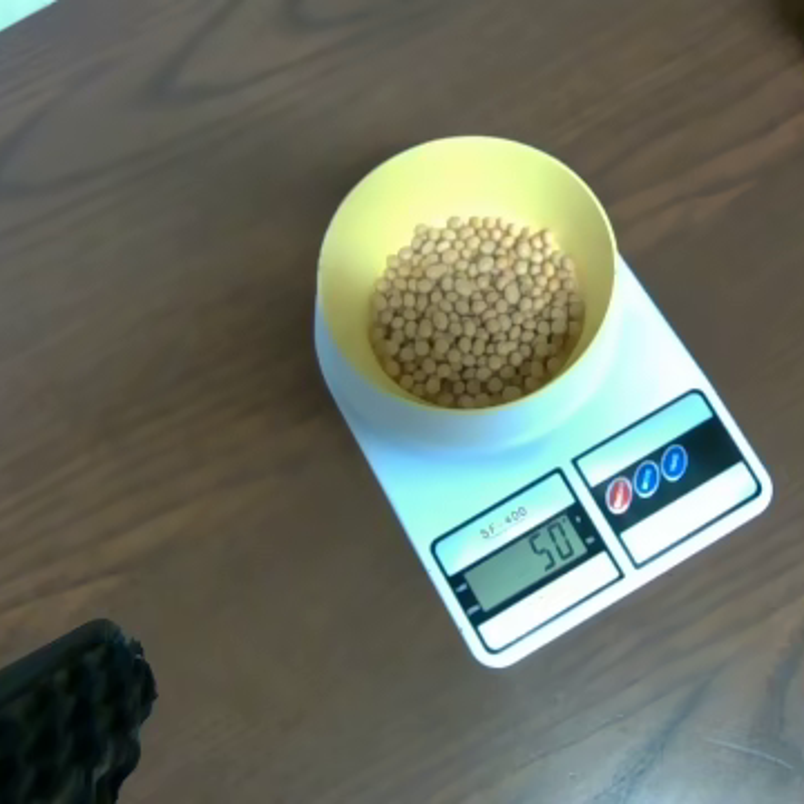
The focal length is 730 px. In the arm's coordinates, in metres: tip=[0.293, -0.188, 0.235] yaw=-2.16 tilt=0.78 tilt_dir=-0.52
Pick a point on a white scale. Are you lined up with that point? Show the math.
White scale: pixel (548, 523)
Where the gripper would land if lowered straight down: (515, 648)
Gap right in the picture: about 0.014 m
Gap up in the picture: about 0.053 m
Picture right, in the arm's axes = (cos(yaw), sin(yaw)) = (cos(-2.16), sin(-2.16)) = (-0.556, -0.831)
Picture up, in the arm's axes = (-sin(yaw), cos(yaw)) = (0.831, -0.556)
Move = gap right * picture right + gap up * picture up = 0.014 * (-0.556, -0.831) + 0.053 * (0.831, -0.556) = (0.036, -0.041) m
Goal = tip + move = (0.293, -0.188) + (0.036, -0.041) = (0.329, -0.229) m
Distance to move = sqrt(0.036^2 + (-0.041)^2) = 0.055 m
Lined up (within 0.02 m)? 0.055 >= 0.02, so no
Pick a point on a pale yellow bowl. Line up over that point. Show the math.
Pale yellow bowl: pixel (463, 177)
Where the gripper would land if lowered straight down: (515, 648)
Gap right in the picture: about -0.022 m
Gap up in the picture: about 0.196 m
Picture right, in the arm's axes = (cos(yaw), sin(yaw)) = (cos(-2.16), sin(-2.16)) = (-0.556, -0.831)
Picture up, in the arm's axes = (-sin(yaw), cos(yaw)) = (0.831, -0.556)
Move = gap right * picture right + gap up * picture up = -0.022 * (-0.556, -0.831) + 0.196 * (0.831, -0.556) = (0.175, -0.091) m
Goal = tip + move = (0.293, -0.188) + (0.175, -0.091) = (0.468, -0.279) m
Distance to move = sqrt(0.175^2 + (-0.091)^2) = 0.197 m
Lined up to begin with (within 0.02 m)? 0.197 >= 0.02, so no
